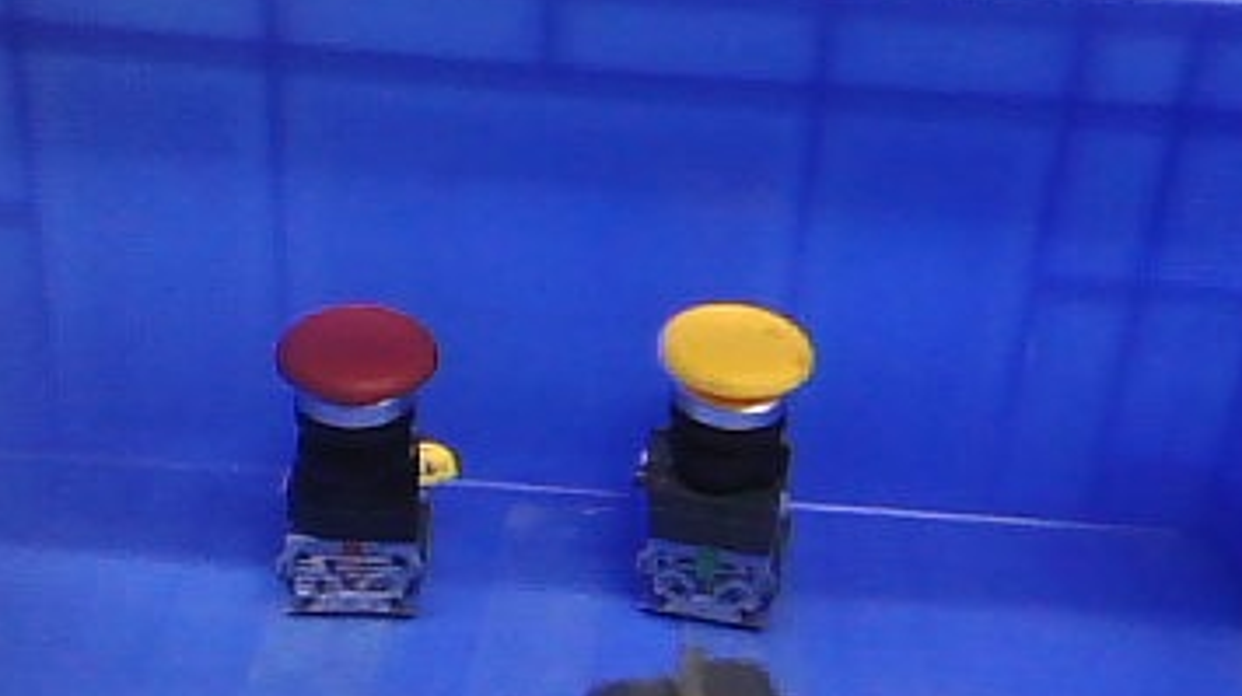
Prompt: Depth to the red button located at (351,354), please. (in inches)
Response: approximately 15.4 in

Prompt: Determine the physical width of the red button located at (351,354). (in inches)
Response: approximately 1.4 in

